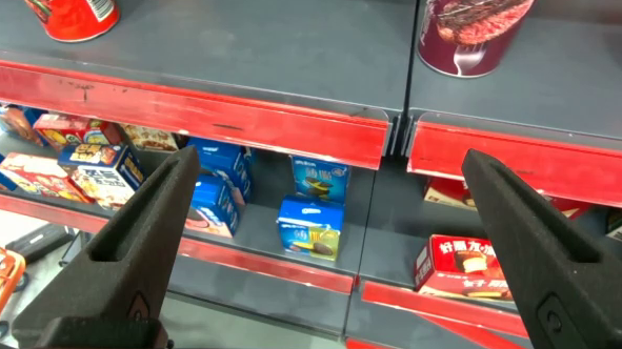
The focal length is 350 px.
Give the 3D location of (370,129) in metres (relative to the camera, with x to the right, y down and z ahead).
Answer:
(0.042, -0.031, 0.243)

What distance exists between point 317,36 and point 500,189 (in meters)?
0.23

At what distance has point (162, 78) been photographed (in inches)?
10.48

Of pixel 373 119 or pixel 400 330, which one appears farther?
pixel 400 330

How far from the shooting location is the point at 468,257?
472mm

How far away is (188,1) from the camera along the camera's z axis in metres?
0.32

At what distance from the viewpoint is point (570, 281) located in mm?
73

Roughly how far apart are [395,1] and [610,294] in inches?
11.82

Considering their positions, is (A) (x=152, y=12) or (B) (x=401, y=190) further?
(B) (x=401, y=190)

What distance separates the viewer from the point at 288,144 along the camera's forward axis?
0.26 m

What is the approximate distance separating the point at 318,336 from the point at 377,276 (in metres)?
0.46

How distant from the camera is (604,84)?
0.25 m

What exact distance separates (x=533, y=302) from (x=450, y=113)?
173 mm

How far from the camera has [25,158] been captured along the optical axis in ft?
1.94

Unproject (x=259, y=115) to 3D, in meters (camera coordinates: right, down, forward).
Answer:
(-0.039, -0.044, 0.255)

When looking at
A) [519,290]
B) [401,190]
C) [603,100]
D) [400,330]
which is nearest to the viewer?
[519,290]

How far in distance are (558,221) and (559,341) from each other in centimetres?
2.8

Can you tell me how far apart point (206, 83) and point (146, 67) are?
5.4 centimetres

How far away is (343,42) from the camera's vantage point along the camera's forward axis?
0.921ft

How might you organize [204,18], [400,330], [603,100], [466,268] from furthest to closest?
[400,330] > [466,268] > [204,18] > [603,100]

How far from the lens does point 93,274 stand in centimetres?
7.2

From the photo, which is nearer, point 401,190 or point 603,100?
point 603,100

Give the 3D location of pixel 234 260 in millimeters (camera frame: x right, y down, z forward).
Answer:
(-130, 145, 584)
